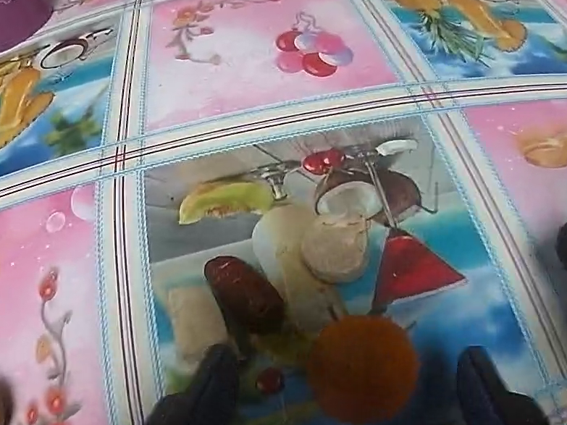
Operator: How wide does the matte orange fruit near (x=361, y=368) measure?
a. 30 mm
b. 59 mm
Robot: a
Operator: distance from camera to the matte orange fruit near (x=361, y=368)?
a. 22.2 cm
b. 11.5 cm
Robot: b
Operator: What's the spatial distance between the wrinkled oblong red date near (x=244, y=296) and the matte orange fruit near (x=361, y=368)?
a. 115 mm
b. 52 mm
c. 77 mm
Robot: b
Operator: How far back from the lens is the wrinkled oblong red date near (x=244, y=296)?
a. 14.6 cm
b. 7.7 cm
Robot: a
